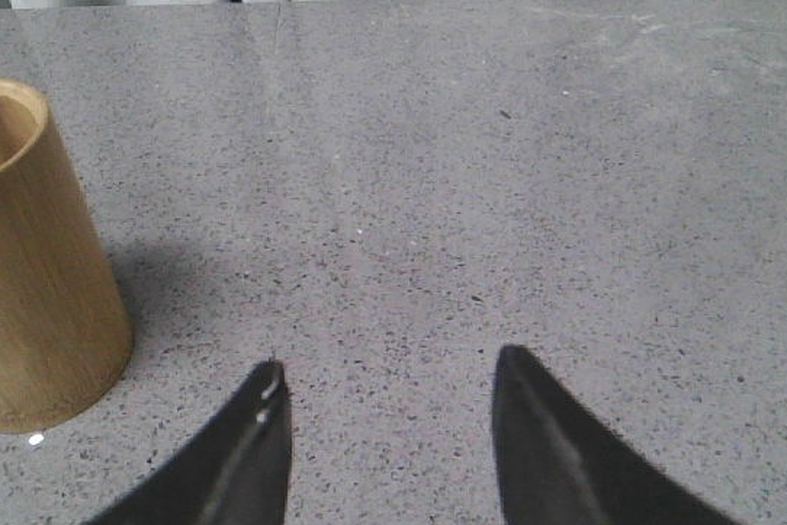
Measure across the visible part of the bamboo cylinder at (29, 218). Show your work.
Physical span ≈ 14.4 cm
Edges: (29, 86), (29, 431)
Span in the image = 431 - 86 = 345 px
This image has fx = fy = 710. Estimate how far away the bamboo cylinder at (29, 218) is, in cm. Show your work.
Distance = focal length · physical span / span in the image = 710 · 14.4 / 345 = 29.6 cm
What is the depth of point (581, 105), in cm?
50.2
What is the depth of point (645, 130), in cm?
47.9
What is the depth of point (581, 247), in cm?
39.5
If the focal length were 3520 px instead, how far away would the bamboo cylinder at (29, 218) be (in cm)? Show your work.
Distance = focal length · physical span / span in the image = 3520 · 14.4 / 345 = 146.9 cm
